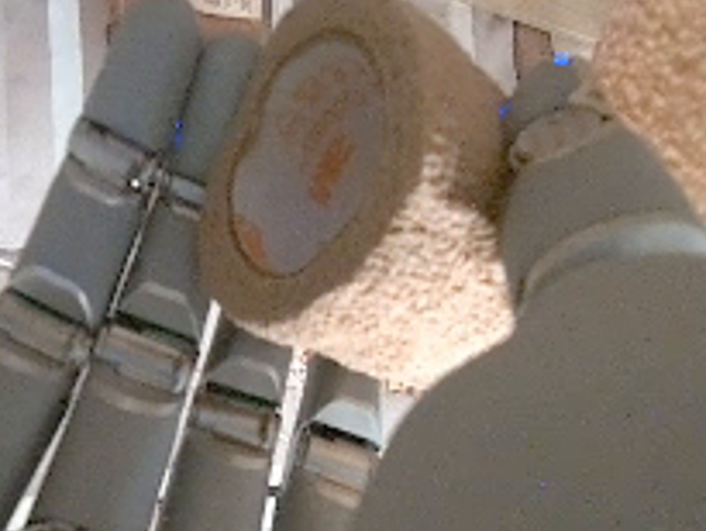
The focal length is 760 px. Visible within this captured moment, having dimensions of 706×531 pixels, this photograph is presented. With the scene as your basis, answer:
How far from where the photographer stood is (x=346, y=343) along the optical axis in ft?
0.358

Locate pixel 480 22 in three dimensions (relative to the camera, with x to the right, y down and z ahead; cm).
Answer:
(10.3, -18.4, 71.4)

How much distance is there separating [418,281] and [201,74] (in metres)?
0.050

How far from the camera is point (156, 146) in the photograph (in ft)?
0.387

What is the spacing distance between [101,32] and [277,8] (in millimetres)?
142

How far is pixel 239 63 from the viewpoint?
127 millimetres

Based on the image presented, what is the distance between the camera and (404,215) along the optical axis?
0.098 m

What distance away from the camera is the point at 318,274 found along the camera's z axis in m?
0.104

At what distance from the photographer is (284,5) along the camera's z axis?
1.921 feet

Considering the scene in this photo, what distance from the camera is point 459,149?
10.0 cm

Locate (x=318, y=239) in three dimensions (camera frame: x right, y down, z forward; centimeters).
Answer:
(-0.5, -0.3, 10.6)

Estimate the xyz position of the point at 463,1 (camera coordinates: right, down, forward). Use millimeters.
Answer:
(85, -194, 692)

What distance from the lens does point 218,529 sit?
110 mm

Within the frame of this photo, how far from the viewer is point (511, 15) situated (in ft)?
2.379
